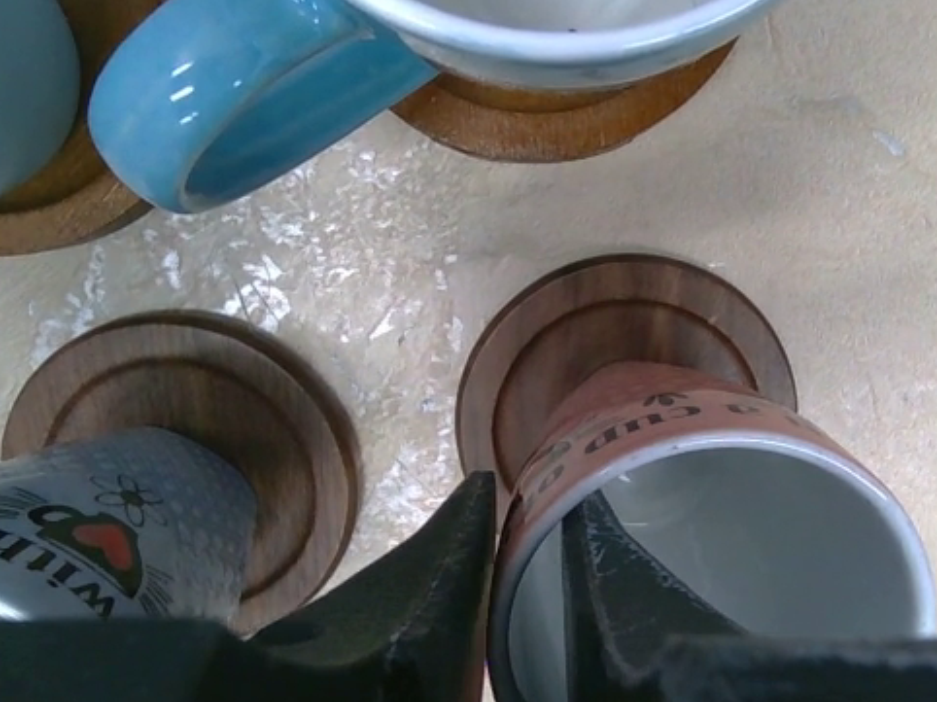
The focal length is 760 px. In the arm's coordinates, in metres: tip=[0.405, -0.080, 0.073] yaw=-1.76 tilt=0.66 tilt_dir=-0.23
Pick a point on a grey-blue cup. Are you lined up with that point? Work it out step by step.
Grey-blue cup: pixel (6, 41)
Spot straight below the gripper: (531, 424)
Gap right in the picture ≈ -0.094 m
Gap up in the picture ≈ 0.084 m
Picture right, in the arm's axes = (cos(yaw), sin(yaw)) = (cos(-1.76), sin(-1.76)) = (-0.188, -0.982)
Picture up, in the arm's axes = (-sin(yaw), cos(yaw)) = (0.982, -0.188)
Move = gap right × picture right + gap up × picture up = -0.094 × (-0.188, -0.982) + 0.084 × (0.982, -0.188) = (0.100, 0.077) m
Target = tip + move = (0.405, -0.080) + (0.100, 0.077) = (0.505, -0.003) m
Distance to move = √(0.100² + 0.077²) = 0.126 m
Lined up (within 0.02 m)? 0.126 ≥ 0.02, so no
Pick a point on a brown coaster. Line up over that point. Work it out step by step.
Brown coaster: pixel (197, 374)
Spot straight below the gripper: (531, 424)
Gap right in the picture ≈ -0.084 m
Gap up in the picture ≈ 0.014 m
Picture right, in the arm's axes = (cos(yaw), sin(yaw)) = (cos(-1.76), sin(-1.76)) = (-0.188, -0.982)
Picture up, in the arm's axes = (-sin(yaw), cos(yaw)) = (0.982, -0.188)
Move = gap right × picture right + gap up × picture up = -0.084 × (-0.188, -0.982) + 0.014 × (0.982, -0.188) = (0.030, 0.080) m
Target = tip + move = (0.405, -0.080) + (0.030, 0.080) = (0.435, 0.000) m
Distance to move = √(0.030² + 0.080²) = 0.085 m
Already lined up (within 0.02 m)? 0.085 ≥ 0.02, so no
